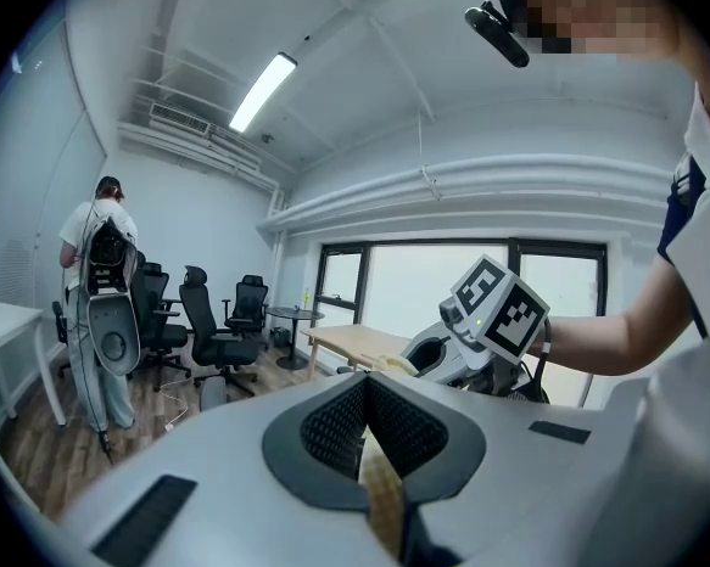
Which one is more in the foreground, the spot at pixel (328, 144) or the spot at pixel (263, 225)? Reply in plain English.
I'd say the spot at pixel (328, 144).
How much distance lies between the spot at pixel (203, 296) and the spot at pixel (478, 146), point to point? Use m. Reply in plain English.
roughly 3.11 metres
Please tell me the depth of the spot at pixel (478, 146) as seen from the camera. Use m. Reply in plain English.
The depth is 1.36 metres.
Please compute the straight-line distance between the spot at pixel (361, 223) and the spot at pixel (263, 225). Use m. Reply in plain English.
approx 1.93 metres
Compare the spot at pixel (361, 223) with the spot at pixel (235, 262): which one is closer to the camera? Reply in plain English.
Closer: the spot at pixel (361, 223)
